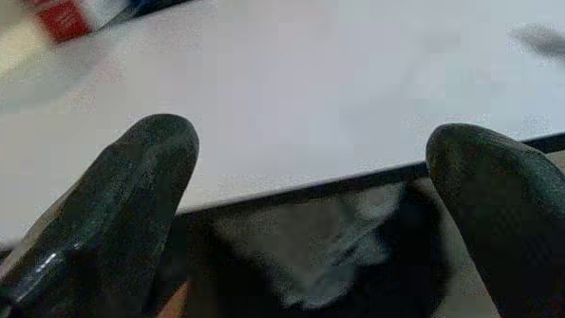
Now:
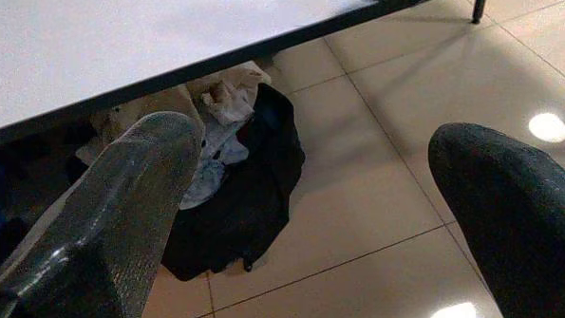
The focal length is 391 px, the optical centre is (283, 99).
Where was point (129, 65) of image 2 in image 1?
[291, 166]
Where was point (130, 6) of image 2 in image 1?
[294, 100]
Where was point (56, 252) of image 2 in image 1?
on the gripper
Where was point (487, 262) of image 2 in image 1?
on the gripper
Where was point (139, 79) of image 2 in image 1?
[300, 183]
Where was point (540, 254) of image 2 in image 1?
on the gripper
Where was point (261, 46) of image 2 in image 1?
hidden
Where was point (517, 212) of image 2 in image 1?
on the gripper
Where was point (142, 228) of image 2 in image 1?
on the gripper
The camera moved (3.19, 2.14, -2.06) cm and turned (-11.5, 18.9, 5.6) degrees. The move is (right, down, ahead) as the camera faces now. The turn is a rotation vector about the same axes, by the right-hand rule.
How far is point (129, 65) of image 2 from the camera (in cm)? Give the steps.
In image 1: (291, 166)
Lens distortion: small
Corrected for the turn = (291, 166) rotated by (11.5, -18.9, -5.6) degrees = (162, 93)
Disparity in x = 162 - 129 = 33 px
Pixels from centre = 162 - 283 = -121 px
Depth = (focal length · move right - pixels from centre · move ahead) / disparity = (391 · 3.19 - (-121) · (-2.06)) / 33 = (1247.29 - 249.26) / 33 = 998.03 / 33 = 30.2 cm
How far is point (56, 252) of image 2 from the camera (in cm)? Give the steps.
In image 1: it moves with the camera, so can't triangulate
Depth by eye ≈ 5.5 cm
